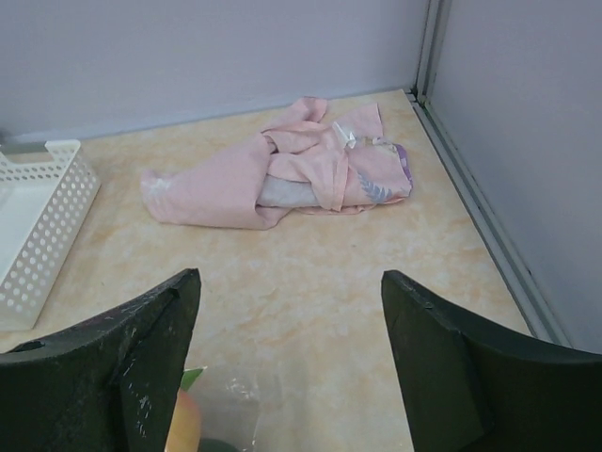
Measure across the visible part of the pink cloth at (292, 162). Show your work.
True span ≈ 37.9 cm
Opposite edges: (141, 190), (381, 146)
Span in pixels = √((381 - 141)² + (190 - 146)²) = 244 px
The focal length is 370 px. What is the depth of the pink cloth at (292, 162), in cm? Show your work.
Distance = focal length · true span / span in pixels = 370 · 37.9 / 244 = 57.5 cm
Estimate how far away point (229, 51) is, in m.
0.649
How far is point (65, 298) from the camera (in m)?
0.498
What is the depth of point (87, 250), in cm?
54.5
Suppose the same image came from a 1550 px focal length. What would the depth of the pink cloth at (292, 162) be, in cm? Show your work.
Distance = focal length · true span / span in pixels = 1550 · 37.9 / 244 = 240.8 cm
